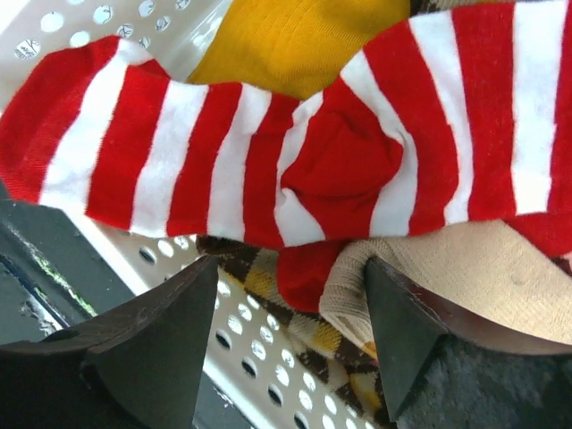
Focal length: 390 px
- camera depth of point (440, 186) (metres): 0.137
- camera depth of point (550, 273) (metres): 0.140
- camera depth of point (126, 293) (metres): 0.225
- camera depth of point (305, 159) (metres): 0.148
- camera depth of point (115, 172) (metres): 0.137
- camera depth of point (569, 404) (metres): 0.043
